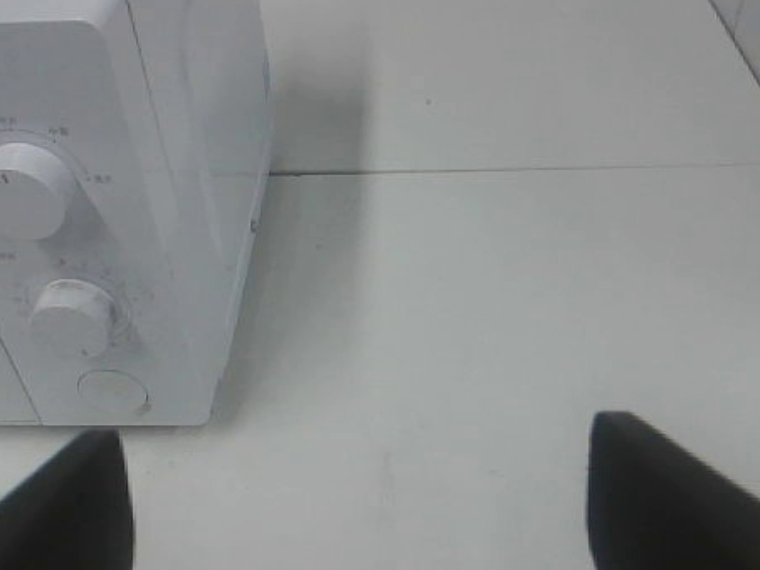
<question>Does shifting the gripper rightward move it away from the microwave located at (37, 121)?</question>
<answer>yes</answer>
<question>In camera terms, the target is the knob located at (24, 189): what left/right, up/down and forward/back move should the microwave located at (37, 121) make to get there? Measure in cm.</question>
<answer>left: 0.7 centimeters, down: 2.5 centimeters and forward: 0.5 centimeters</answer>
